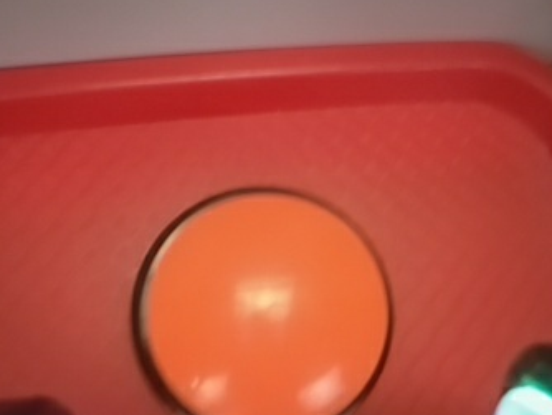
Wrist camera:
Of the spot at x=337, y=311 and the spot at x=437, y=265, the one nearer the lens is the spot at x=337, y=311.
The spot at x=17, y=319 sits 7.0 inches from the camera.
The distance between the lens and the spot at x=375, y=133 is 8.0 inches.
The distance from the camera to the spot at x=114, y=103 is 7.5 inches.
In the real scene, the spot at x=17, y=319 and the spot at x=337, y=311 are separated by 4.2 inches, point to point.
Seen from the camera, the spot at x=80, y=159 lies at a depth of 7.6 inches.
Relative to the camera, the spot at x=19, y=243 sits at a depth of 7.2 inches.
